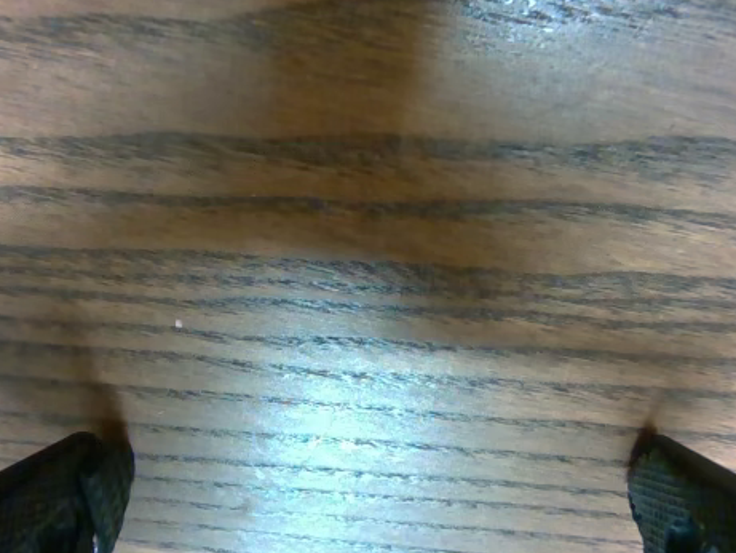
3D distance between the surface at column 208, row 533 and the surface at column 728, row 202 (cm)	11.2
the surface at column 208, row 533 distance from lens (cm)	10.6
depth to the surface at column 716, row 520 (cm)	6.9
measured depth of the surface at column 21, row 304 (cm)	8.6
